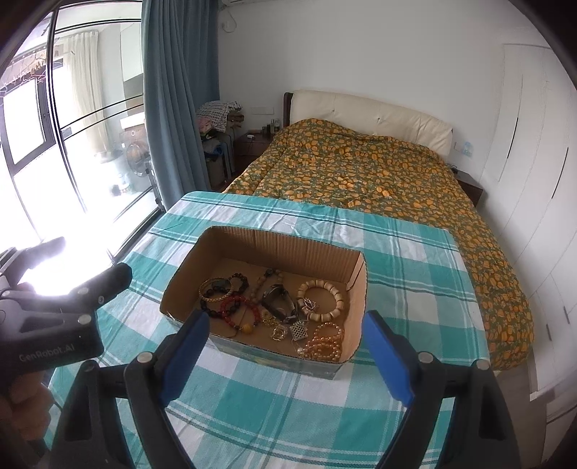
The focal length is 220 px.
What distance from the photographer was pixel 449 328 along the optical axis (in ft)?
1.090

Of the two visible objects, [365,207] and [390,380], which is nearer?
[390,380]

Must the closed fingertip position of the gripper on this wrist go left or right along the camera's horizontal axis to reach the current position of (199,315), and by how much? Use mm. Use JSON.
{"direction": "left", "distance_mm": 47}

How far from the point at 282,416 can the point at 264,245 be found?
0.970 feet

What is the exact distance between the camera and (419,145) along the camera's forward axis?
64.27 inches

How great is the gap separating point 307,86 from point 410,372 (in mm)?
2360

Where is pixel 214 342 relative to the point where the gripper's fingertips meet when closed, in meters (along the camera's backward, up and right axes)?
(-0.164, -0.099, -0.103)

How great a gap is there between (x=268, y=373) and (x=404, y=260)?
15.24 inches

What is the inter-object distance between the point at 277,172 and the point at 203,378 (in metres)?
1.344

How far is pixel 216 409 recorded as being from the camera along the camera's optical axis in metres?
0.254

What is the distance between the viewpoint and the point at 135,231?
1651 mm

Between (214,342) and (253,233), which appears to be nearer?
(214,342)

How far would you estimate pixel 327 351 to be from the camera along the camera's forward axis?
1.044ft

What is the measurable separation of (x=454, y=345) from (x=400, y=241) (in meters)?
0.298

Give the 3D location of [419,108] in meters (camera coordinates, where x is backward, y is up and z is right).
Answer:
(-1.535, 1.383, 1.312)

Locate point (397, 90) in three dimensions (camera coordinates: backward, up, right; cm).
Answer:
(-149.2, 151.8, 107.6)

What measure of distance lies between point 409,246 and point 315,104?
1.824 metres

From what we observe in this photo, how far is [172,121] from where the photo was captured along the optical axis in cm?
131.1

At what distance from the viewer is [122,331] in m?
0.328

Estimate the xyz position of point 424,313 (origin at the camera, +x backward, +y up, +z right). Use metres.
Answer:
(-0.365, -0.126, 0.278)

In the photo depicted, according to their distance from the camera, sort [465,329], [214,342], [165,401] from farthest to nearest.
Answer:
[465,329], [214,342], [165,401]

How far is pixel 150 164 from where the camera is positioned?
1.518m

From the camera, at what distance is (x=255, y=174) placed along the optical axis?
1.384 metres

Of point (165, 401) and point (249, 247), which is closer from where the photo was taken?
point (165, 401)

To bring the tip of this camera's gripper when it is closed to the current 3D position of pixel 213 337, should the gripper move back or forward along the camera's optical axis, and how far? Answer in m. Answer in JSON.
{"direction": "forward", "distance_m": 0.148}

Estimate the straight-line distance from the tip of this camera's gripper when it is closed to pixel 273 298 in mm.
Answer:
255

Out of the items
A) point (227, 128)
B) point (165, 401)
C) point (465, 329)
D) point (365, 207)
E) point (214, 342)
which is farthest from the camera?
point (227, 128)
